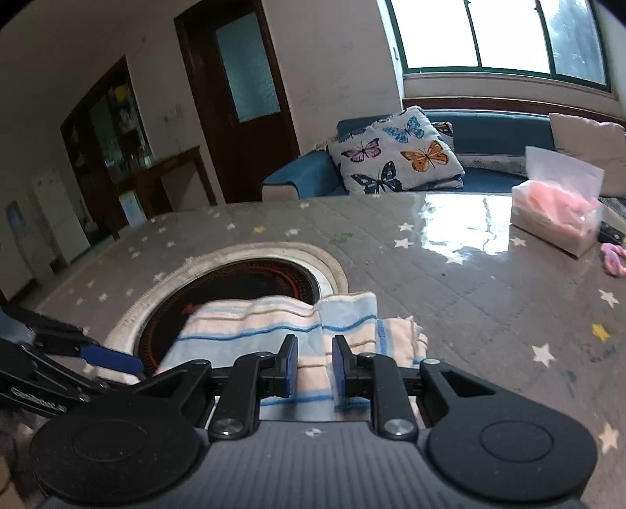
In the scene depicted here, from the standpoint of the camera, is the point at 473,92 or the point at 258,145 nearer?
the point at 473,92

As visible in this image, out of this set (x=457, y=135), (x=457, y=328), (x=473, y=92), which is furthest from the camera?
(x=473, y=92)

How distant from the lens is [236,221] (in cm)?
54.3

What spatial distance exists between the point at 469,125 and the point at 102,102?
4.206 m

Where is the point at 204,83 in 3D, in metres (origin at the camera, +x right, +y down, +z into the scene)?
(-0.913, -1.591, 1.956)

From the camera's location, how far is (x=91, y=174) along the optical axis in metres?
3.189

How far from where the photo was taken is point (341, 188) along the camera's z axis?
1.495m

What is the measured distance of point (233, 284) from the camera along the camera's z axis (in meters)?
0.351

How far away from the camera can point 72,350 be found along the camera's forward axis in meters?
0.168

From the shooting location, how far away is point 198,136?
219.2cm

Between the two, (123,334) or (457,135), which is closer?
(123,334)

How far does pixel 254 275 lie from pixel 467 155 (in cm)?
157.2

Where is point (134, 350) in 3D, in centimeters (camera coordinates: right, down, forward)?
(-20.4, 9.0, 28.2)

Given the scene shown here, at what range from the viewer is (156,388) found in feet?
0.232

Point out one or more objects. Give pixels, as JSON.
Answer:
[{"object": "cloth", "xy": [348, 313]}, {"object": "bright window", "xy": [500, 35]}]

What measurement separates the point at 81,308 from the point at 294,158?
73.50 inches

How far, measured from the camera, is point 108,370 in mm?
252

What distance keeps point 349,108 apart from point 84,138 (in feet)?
12.642
